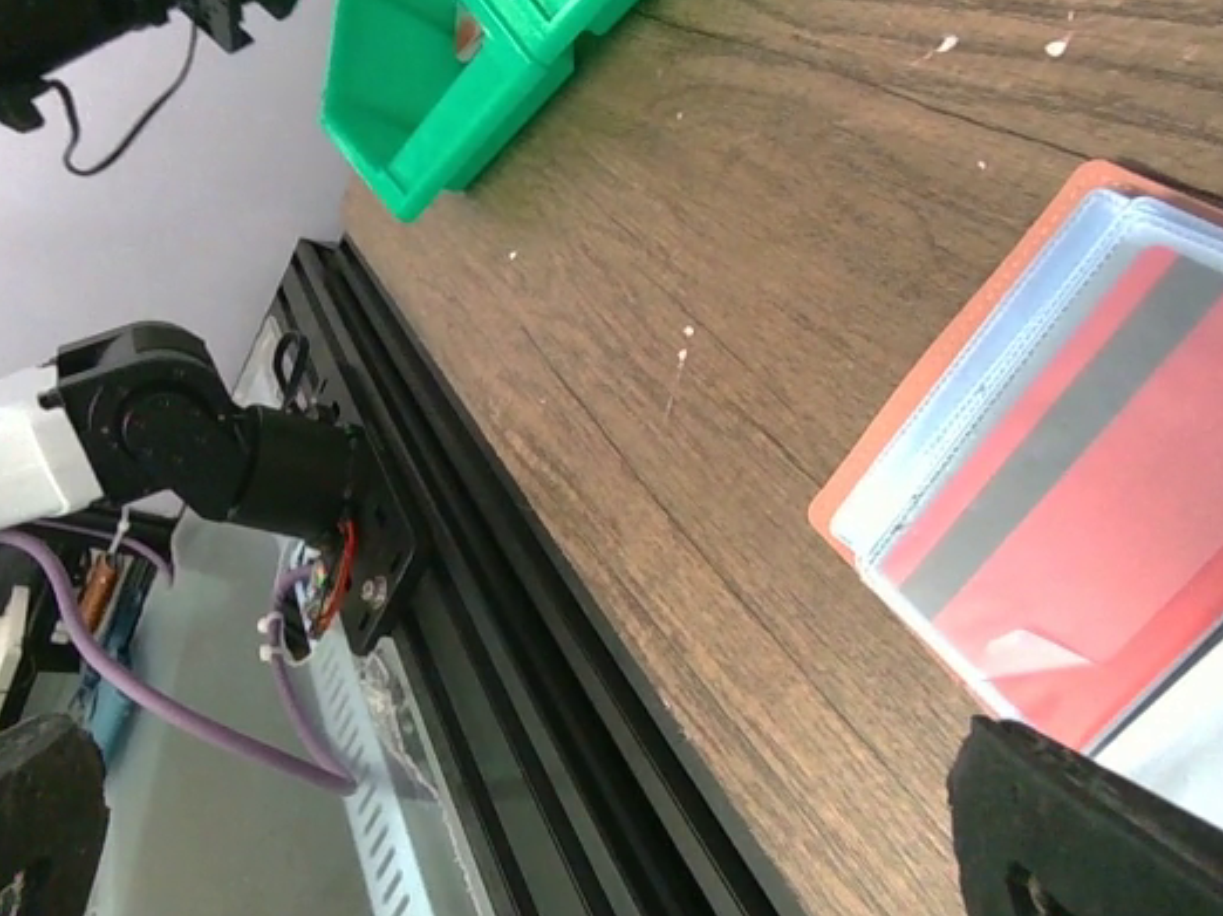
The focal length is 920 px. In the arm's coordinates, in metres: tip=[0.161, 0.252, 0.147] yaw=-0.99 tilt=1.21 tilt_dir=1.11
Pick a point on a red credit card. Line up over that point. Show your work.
Red credit card: pixel (1097, 535)
Where the gripper would land: (1136, 849)
Error right in the picture ~ 0.016 m (measured in the arm's xy plane; from this camera angle, the point appears left of the landing spot)
Error up in the picture ~ 0.053 m
Picture right, in the arm's axes = (cos(yaw), sin(yaw)) = (cos(-0.99), sin(-0.99)) = (0.549, -0.836)
Picture up, in the arm's axes = (-sin(yaw), cos(yaw)) = (0.836, 0.549)
Move = error right * picture right + error up * picture up = 0.016 * (0.549, -0.836) + 0.053 * (0.836, 0.549) = (0.053, 0.016) m
Goal = tip + move = (0.161, 0.252) + (0.053, 0.016) = (0.214, 0.268) m
Length of the move = sqrt(0.053**2 + 0.016**2) = 0.055 m
Lined up before moving (within 0.02 m)? 0.055 >= 0.02, so no
